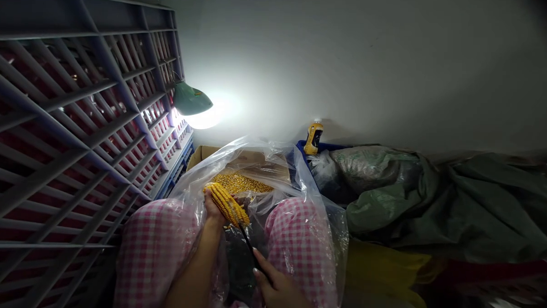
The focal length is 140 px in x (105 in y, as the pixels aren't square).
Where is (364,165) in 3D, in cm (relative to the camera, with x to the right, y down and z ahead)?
(35.9, 6.0, 60.7)

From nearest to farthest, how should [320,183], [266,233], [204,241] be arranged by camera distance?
[204,241] → [266,233] → [320,183]

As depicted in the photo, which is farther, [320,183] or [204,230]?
[320,183]

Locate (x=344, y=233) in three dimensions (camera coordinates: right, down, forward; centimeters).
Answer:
(14.5, 21.7, 30.5)

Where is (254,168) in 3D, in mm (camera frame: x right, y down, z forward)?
(-106, 106, 786)

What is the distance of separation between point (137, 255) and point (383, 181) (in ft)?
2.442

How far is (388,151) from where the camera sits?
0.636m

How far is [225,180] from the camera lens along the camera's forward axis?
2.500 feet

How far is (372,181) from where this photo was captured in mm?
584

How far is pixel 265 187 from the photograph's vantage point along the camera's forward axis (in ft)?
2.657

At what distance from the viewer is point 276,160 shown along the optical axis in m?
0.685

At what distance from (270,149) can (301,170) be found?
0.262 m

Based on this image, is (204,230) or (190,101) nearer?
(204,230)

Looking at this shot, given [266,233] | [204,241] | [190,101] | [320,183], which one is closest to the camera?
[204,241]

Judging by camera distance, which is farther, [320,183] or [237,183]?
[237,183]

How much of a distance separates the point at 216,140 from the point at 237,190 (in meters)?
0.367

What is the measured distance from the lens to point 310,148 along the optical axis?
69.9 centimetres

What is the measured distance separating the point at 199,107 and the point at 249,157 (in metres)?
0.467

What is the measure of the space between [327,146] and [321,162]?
21.6cm

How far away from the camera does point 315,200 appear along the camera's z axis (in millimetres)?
349

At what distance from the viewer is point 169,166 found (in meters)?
0.410

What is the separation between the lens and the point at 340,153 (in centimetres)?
73.2

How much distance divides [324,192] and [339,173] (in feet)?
0.504
